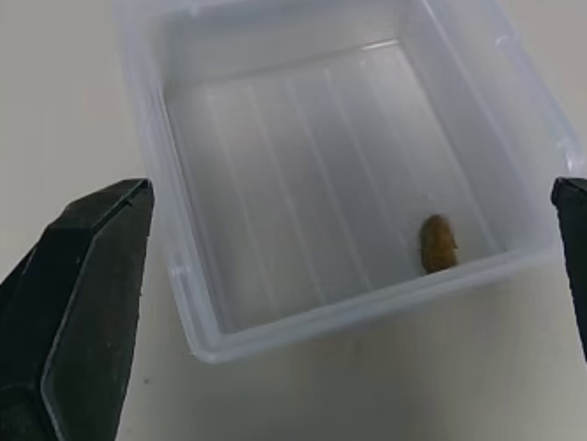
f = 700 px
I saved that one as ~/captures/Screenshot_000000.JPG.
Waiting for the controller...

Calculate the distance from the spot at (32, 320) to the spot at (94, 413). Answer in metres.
roughly 0.016 m
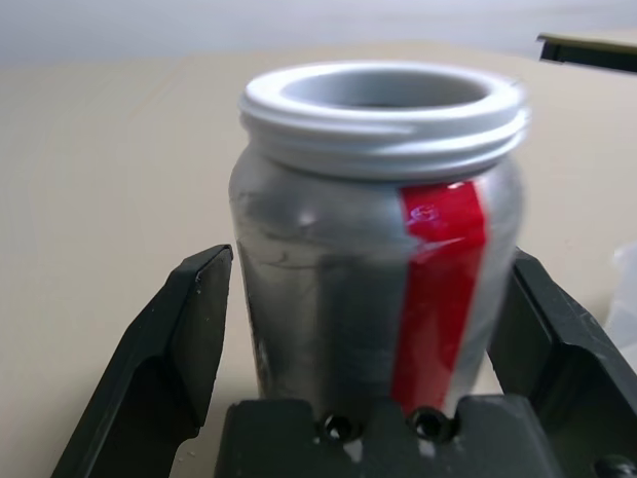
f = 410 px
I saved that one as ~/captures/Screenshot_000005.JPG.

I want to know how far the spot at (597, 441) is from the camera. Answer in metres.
roughly 0.069 m
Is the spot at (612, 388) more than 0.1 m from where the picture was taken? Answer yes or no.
no
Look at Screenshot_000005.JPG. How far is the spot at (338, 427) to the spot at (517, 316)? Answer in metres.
roughly 0.052 m
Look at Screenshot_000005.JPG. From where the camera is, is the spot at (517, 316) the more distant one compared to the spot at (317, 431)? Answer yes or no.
yes
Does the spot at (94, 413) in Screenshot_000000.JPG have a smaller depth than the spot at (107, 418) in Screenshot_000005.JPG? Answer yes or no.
no
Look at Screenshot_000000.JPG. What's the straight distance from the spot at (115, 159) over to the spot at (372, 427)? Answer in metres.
roughly 0.111 m
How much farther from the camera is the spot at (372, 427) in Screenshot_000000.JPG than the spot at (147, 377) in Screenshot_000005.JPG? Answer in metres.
0.104 m
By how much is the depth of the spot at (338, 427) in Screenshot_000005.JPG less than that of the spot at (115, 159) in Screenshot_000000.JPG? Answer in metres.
0.157 m
